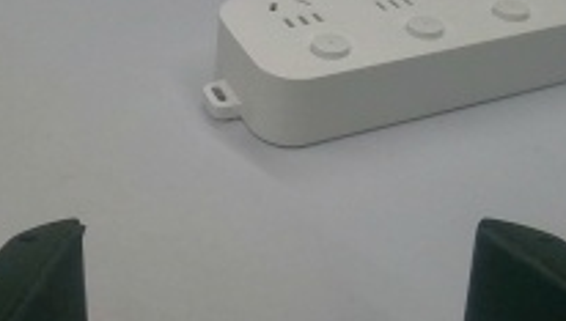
**Which sits in front relative to the camera, the strip @ 454,26 or the spot at pixel 473,294?**
Should be the spot at pixel 473,294.

**Estimate the camera's range to the spot at pixel 119,48. No need to be exact.**
The camera is 28cm from the spot at pixel 119,48.

**Calculate the distance from the spot at pixel 234,267 to the strip @ 454,26. No need to be exact.**
Roughly 14cm in a straight line.

**If I'm looking through this camera, how far away is the spot at pixel 152,292? No need to be exact.**
It's about 18cm away.

**How far away does the spot at pixel 234,267 sit from the point where this was shot? No need to be exact.**
Roughly 19cm from the viewpoint.

